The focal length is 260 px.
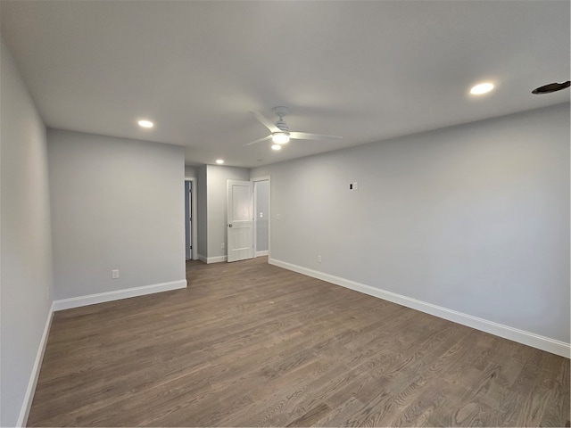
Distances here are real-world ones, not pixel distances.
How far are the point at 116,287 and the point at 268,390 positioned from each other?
3.12 metres

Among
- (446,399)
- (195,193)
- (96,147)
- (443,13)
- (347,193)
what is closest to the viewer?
(443,13)

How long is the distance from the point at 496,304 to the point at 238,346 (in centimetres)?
295

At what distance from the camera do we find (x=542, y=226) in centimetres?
264

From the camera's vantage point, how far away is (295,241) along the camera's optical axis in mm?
5699

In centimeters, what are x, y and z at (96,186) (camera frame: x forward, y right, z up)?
(374, -276, 40)

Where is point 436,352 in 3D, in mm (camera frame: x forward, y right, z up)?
(2590, 1528, -1402)

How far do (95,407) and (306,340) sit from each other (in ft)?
6.12

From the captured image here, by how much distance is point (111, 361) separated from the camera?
2.39 metres

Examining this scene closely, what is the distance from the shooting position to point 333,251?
4.86 meters

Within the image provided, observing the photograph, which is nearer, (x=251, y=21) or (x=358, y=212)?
(x=251, y=21)

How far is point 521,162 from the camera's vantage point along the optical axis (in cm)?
276

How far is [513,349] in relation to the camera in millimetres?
2646

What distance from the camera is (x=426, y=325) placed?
318 cm

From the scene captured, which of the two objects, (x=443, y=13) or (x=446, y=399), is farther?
(x=446, y=399)

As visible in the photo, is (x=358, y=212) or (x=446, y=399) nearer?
(x=446, y=399)

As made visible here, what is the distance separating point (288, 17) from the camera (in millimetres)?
1381

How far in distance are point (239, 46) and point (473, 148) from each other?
2963mm

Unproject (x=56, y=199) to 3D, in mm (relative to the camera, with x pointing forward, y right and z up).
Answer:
(3477, -3103, 200)

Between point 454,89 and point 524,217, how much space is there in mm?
1642

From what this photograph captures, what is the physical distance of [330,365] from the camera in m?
2.37

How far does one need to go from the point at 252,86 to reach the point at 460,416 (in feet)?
9.71

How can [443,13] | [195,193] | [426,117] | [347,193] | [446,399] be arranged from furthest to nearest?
[195,193], [347,193], [426,117], [446,399], [443,13]
